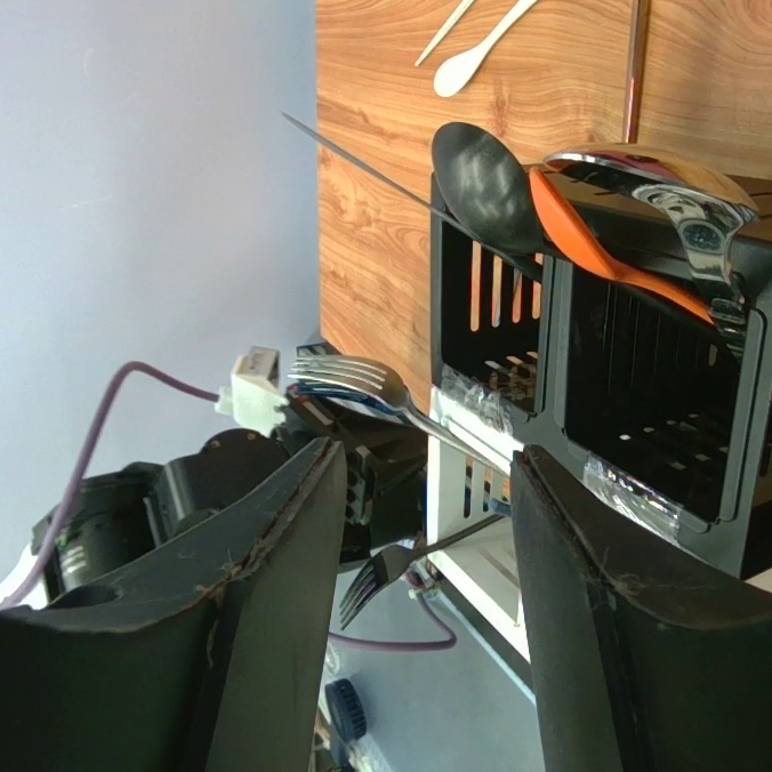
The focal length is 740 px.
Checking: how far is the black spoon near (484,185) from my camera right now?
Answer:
25.6 centimetres
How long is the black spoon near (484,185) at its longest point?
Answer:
5.5 centimetres
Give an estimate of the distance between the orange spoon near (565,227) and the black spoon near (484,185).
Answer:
4.2 centimetres
